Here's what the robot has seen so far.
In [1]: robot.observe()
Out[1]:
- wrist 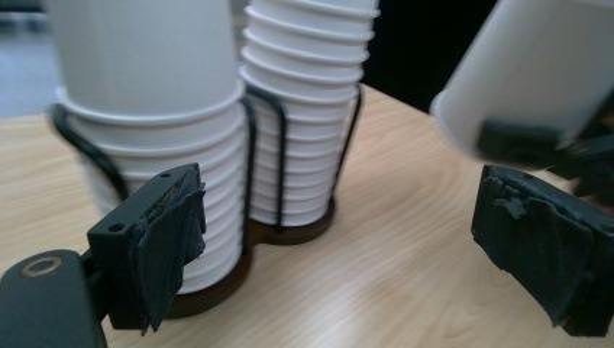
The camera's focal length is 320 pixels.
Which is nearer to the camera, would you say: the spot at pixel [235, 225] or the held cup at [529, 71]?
The held cup at [529, 71].
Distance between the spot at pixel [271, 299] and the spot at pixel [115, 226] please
Roughly 181 mm.
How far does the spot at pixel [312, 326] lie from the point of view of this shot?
Roughly 213 mm.
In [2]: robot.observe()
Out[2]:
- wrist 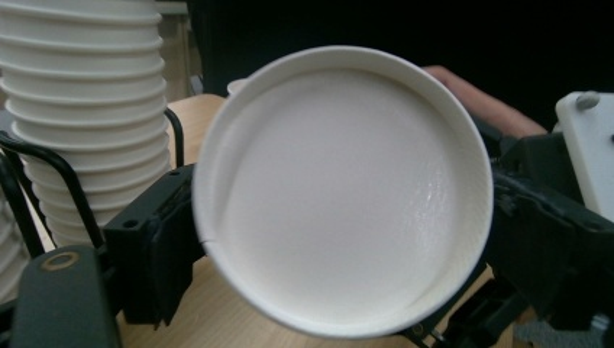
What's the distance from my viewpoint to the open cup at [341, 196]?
Roughly 79 mm.
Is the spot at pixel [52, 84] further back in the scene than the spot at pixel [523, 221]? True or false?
True.
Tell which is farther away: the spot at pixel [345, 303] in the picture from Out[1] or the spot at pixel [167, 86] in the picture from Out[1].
The spot at pixel [345, 303] in the picture from Out[1].
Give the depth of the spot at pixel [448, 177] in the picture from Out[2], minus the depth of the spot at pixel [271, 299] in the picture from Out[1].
-148 mm.
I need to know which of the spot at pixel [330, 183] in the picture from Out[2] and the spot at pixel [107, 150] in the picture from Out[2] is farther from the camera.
The spot at pixel [107, 150] in the picture from Out[2].
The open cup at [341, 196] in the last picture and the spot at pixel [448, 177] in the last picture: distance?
Roughly 27 mm.
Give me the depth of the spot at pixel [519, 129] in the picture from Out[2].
Roughly 168 mm.
